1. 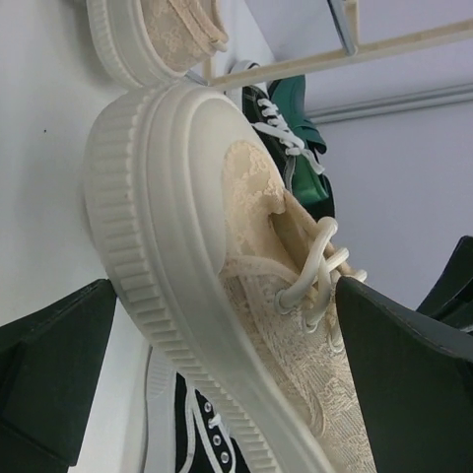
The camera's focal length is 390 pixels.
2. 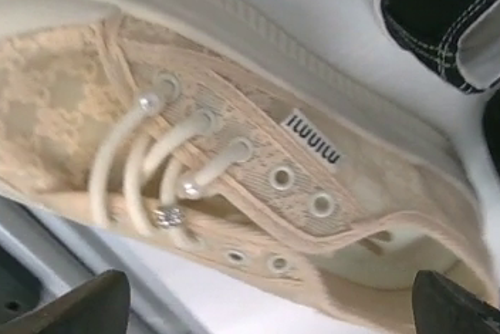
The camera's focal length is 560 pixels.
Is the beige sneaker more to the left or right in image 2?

Left.

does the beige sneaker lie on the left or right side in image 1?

Left.

